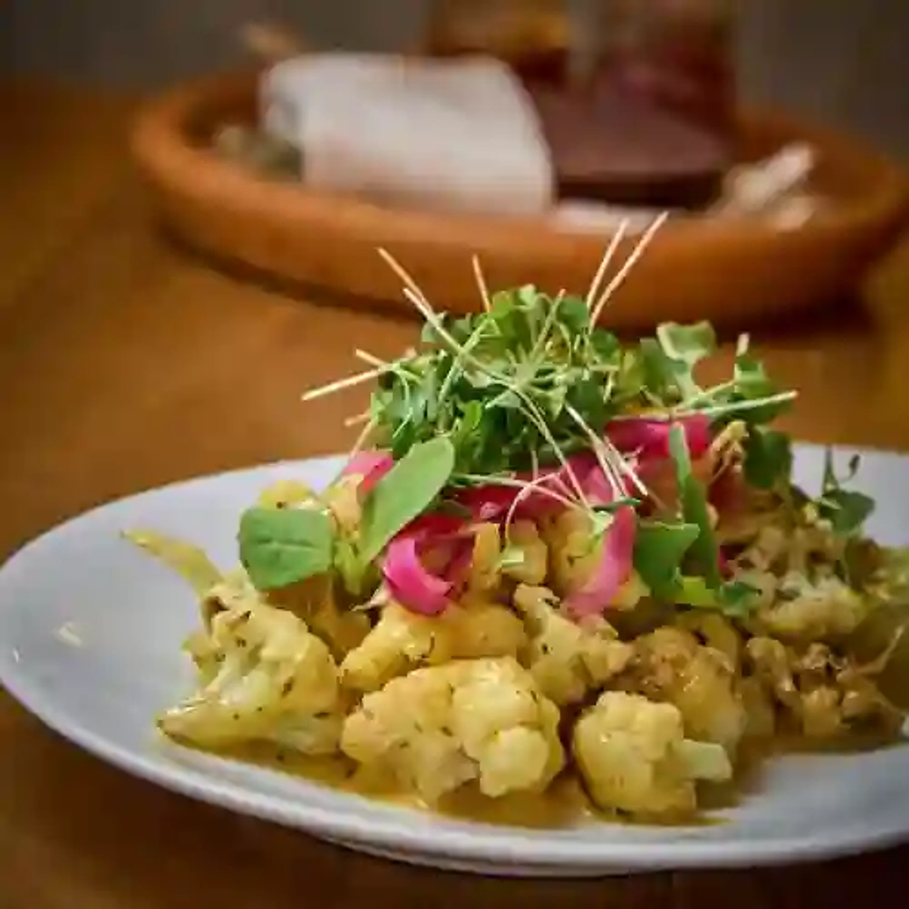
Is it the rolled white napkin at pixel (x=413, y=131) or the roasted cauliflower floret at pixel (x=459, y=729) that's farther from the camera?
The more distant is the rolled white napkin.

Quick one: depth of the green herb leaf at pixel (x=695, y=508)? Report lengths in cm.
The camera is 74.8 cm from the green herb leaf at pixel (x=695, y=508).

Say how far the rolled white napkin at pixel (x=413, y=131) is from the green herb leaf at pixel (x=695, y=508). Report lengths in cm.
~44.9 cm

